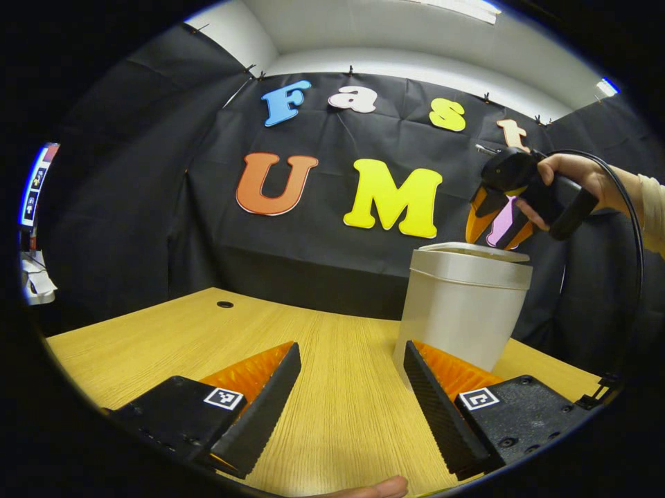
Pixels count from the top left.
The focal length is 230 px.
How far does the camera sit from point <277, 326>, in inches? 19.5 in
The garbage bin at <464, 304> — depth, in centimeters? 25.2 cm
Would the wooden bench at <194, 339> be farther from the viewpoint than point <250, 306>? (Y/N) N
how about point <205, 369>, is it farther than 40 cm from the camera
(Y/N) N
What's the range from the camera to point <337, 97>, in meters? 0.794 m
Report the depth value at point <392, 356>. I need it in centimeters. 40.3 cm
